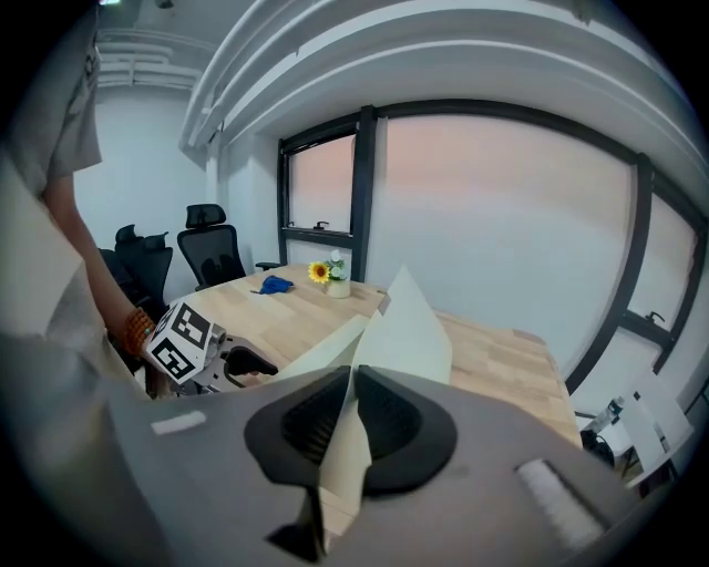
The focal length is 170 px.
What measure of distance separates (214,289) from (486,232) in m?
1.390

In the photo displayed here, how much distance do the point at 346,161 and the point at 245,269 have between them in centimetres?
146.0

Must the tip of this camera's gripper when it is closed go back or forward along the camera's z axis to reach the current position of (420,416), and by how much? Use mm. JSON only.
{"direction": "back", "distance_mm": 53}

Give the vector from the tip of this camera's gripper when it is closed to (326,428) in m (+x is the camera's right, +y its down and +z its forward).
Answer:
(-0.011, 0.034, -0.025)

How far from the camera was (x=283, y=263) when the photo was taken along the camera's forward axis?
1623 mm

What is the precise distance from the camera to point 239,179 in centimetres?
122.4

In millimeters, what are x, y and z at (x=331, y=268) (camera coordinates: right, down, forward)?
(-93, -61, 627)

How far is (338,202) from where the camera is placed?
1139 mm

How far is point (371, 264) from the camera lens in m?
1.162

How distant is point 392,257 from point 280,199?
1.153 meters

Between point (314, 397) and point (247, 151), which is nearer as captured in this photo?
point (314, 397)

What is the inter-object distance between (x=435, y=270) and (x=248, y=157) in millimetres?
1705

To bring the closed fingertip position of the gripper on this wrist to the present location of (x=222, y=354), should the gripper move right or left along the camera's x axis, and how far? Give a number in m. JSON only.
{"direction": "left", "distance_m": 0.202}

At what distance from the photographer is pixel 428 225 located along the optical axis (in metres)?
0.878

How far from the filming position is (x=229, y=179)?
135.7 centimetres

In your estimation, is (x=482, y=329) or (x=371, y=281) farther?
(x=371, y=281)

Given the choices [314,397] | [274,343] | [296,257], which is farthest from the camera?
[296,257]

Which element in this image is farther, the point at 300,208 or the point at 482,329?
the point at 300,208

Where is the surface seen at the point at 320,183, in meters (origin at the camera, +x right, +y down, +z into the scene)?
(-0.278, -0.791, 1.169)

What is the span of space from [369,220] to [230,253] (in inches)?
45.02

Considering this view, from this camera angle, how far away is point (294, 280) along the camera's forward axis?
0.810 m

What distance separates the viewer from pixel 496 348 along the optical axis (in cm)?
41.5

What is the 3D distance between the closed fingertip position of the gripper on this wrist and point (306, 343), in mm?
365

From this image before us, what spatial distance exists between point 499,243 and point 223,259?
1.852 meters

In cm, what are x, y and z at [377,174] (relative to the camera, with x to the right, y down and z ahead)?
(13.1, -69.4, 93.4)

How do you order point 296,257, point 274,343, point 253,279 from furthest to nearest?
point 296,257, point 253,279, point 274,343

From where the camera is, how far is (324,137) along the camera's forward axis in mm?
957
